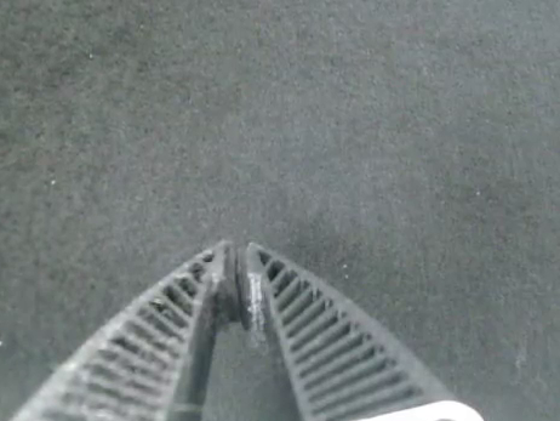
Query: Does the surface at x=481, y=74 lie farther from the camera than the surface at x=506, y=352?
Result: Yes
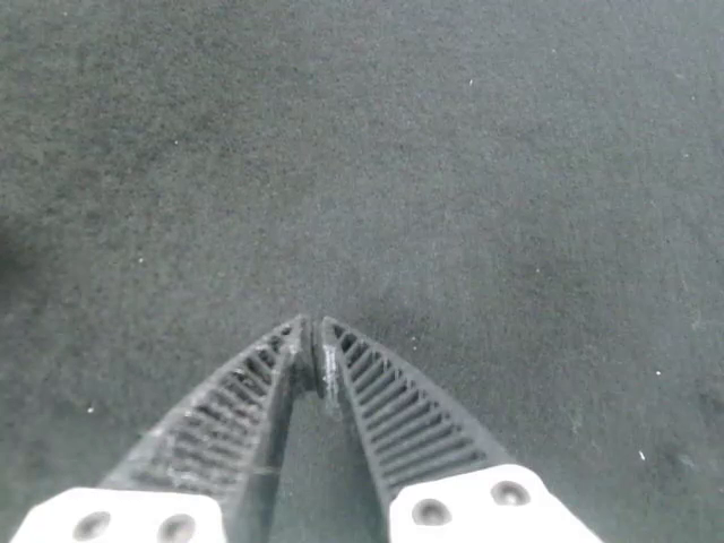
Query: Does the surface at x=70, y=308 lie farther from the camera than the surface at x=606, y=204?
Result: No
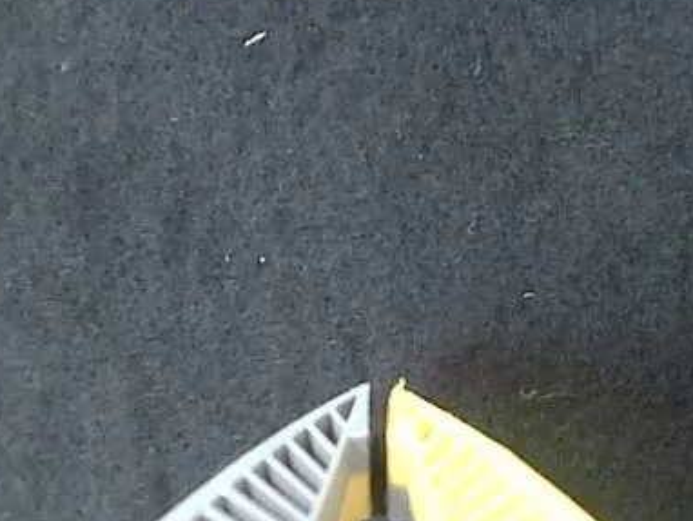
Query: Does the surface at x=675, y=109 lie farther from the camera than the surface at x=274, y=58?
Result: No
